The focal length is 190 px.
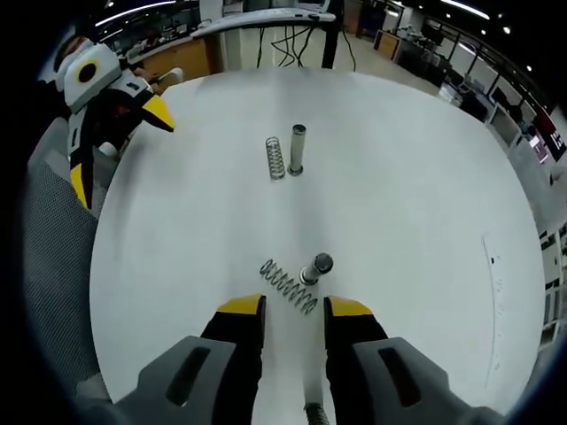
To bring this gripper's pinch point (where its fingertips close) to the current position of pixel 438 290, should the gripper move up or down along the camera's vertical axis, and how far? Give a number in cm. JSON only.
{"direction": "down", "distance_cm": 1.9}

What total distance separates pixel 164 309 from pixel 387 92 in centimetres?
52.9

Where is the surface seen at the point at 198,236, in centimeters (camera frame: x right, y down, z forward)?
(-8.7, 2.0, 15.9)

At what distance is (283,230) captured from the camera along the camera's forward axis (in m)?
0.166

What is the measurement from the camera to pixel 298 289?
0.474 feet

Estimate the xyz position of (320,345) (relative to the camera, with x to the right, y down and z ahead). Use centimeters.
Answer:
(2.3, 10.5, 12.4)

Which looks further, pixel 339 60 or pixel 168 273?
pixel 339 60

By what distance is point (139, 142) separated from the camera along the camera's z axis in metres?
0.218

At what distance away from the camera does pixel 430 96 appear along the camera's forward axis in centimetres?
36.1

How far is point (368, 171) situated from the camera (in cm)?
20.2

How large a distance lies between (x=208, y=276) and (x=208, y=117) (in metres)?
0.229

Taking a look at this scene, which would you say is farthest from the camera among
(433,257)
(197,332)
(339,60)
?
(339,60)

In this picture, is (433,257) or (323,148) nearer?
(433,257)

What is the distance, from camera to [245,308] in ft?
0.298

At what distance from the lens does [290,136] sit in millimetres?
219

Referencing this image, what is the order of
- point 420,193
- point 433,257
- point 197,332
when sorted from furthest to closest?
point 420,193 → point 433,257 → point 197,332

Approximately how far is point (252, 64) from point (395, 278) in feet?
9.340

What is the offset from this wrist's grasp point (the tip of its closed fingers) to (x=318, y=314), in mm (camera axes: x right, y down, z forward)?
(18, 19, 11)

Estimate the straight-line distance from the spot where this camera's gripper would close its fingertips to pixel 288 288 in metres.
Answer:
0.020

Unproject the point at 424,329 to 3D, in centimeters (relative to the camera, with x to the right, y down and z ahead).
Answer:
(13.4, 11.4, 12.6)

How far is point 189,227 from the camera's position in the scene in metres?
0.163

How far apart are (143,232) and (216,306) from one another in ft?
0.379

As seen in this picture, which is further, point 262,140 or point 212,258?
point 262,140

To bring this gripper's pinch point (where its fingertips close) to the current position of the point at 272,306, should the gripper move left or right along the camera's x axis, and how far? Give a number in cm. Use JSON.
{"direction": "left", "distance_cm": 1.9}

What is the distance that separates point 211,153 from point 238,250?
12.6 cm

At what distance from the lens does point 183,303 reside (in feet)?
0.433

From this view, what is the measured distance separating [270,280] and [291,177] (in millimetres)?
104
